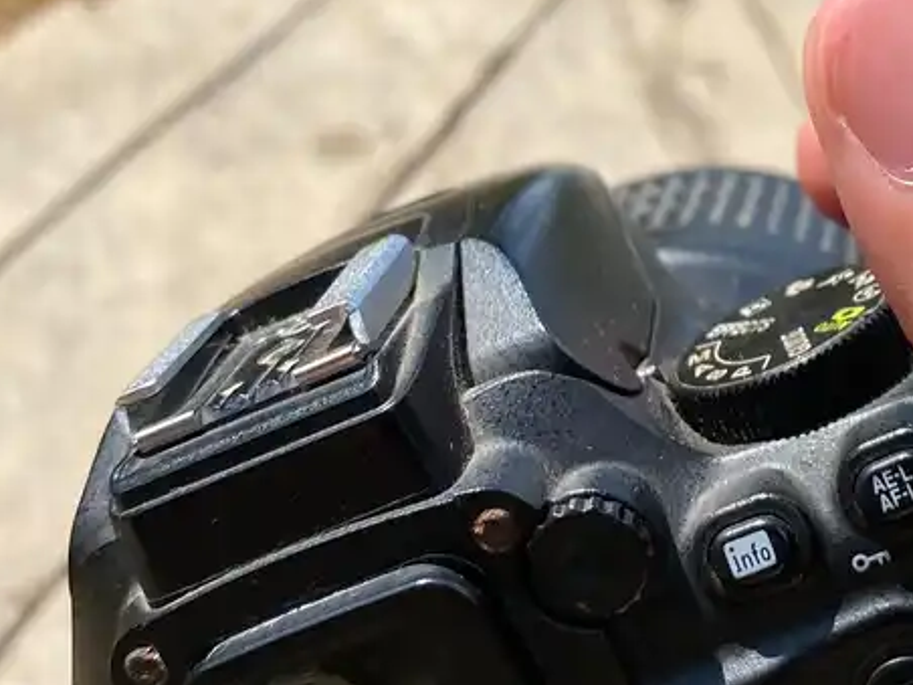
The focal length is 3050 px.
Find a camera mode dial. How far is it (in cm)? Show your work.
Location: (792, 358)
Edge pixels: (677, 405), (897, 322)
Span in pixels = √((897 - 677)² + (405 - 322)²) = 235 px
Physical span ≈ 2.1 cm
Distance = focal length · physical span / span in pixels = 3050 · 2.1 / 235 = 27.3 cm
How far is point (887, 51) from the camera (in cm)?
26.5
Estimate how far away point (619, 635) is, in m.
0.261
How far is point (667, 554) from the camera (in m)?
0.260
